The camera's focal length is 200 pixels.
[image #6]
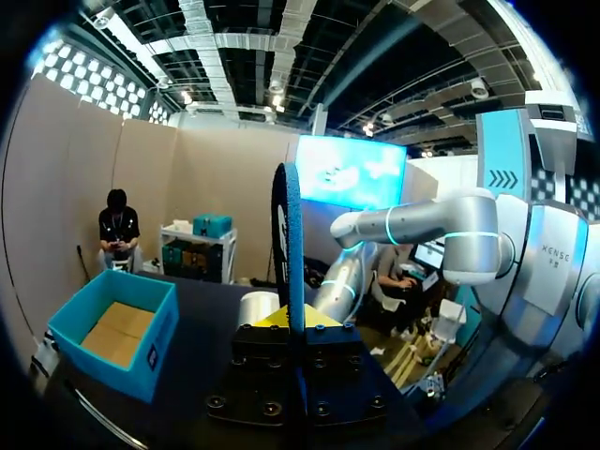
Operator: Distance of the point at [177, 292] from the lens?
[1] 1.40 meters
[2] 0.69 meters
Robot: [2]
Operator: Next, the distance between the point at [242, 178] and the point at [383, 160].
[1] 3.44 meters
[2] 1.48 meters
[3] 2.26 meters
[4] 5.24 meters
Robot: [2]
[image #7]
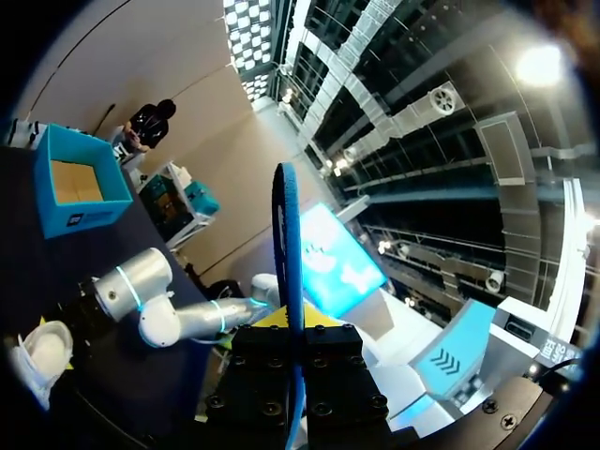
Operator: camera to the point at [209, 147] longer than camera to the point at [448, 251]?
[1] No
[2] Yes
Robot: [1]
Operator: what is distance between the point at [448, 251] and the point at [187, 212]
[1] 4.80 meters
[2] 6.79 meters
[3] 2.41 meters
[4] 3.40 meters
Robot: [2]
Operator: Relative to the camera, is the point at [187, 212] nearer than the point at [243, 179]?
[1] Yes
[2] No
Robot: [1]
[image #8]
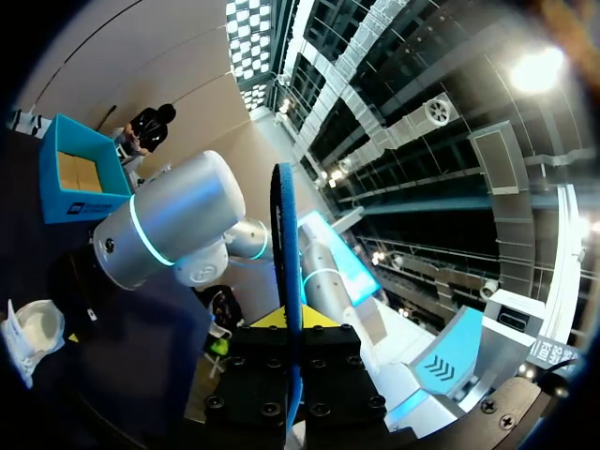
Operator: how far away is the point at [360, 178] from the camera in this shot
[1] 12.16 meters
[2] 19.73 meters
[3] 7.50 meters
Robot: [3]
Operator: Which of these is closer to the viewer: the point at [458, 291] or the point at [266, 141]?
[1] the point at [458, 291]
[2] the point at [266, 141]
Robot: [2]
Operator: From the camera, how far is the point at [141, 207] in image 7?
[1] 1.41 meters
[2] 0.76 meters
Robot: [2]
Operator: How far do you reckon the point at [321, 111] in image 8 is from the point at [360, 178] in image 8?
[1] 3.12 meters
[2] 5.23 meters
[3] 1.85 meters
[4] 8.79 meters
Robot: [1]
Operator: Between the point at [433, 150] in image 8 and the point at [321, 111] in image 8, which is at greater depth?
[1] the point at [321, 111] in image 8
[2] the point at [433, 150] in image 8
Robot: [1]
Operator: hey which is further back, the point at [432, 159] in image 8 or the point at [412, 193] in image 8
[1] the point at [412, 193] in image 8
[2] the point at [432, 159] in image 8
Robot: [1]
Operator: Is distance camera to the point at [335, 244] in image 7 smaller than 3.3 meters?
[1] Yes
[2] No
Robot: [1]
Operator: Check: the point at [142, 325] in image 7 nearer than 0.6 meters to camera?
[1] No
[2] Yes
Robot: [2]
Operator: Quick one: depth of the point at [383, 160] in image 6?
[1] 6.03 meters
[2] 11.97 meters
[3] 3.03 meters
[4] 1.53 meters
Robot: [4]
